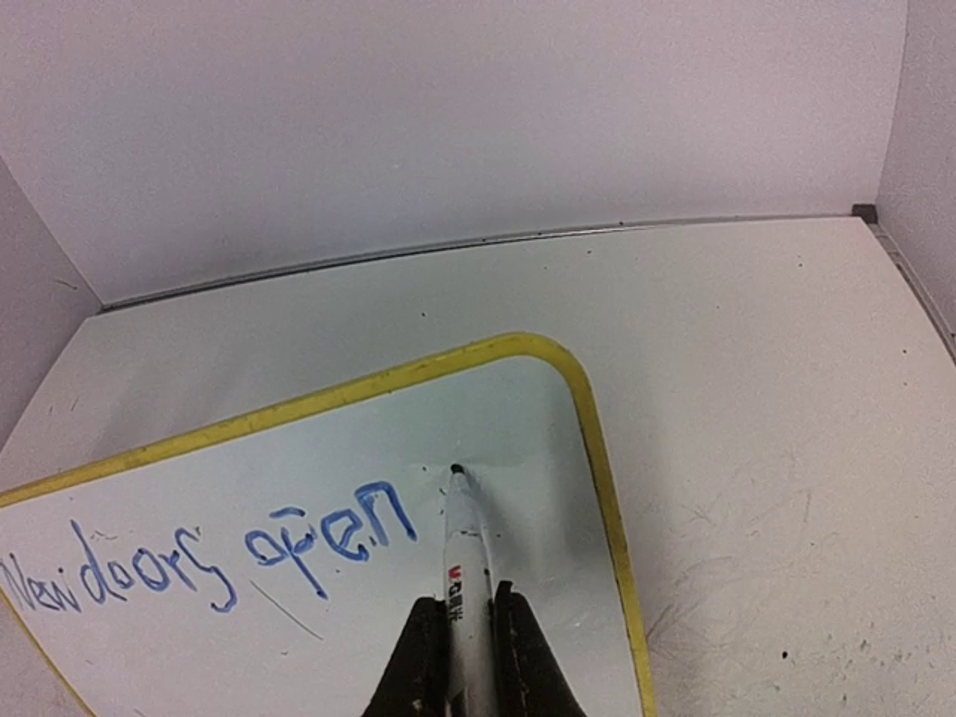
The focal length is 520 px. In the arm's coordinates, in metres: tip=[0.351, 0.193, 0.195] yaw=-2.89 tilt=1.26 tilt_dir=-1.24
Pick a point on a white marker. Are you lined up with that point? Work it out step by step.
White marker: pixel (472, 698)
Going straight down, the gripper lands at: (562, 713)
Error right in the picture: about 0.005 m (measured in the arm's xy plane; from this camera angle, the point appears left of the landing spot)
Error up in the picture: about -0.020 m (measured in the arm's xy plane; from this camera angle, the point appears above the landing spot)
Picture right, in the arm's axes = (cos(yaw), sin(yaw)) = (cos(-2.89), sin(-2.89)) = (-0.969, -0.249)
Picture up, in the arm's axes = (-sin(yaw), cos(yaw)) = (0.249, -0.969)
Move = error right * picture right + error up * picture up = 0.005 * (-0.969, -0.249) + (-0.020) * (0.249, -0.969) = (-0.010, 0.018) m
Goal = tip + move = (0.351, 0.193) + (-0.010, 0.018) = (0.341, 0.211) m
Length of the move = sqrt((-0.010)^2 + 0.018^2) = 0.021 m
Lined up (within 0.02 m)? 0.021 >= 0.02, so no
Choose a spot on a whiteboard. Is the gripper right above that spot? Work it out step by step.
Whiteboard: pixel (236, 566)
Going straight down, the gripper lands at: (562, 713)
Error right in the picture: about -0.095 m
Error up in the picture: about 0.032 m
Picture right, in the arm's axes = (cos(yaw), sin(yaw)) = (cos(-2.89), sin(-2.89)) = (-0.969, -0.249)
Picture up, in the arm's axes = (-sin(yaw), cos(yaw)) = (0.249, -0.969)
Move = error right * picture right + error up * picture up = -0.095 * (-0.969, -0.249) + 0.032 * (0.249, -0.969) = (0.100, -0.007) m
Goal = tip + move = (0.351, 0.193) + (0.100, -0.007) = (0.451, 0.186) m
Length of the move = sqrt(0.100^2 + (-0.007)^2) = 0.100 m
Lined up (within 0.02 m)? 0.100 >= 0.02, so no
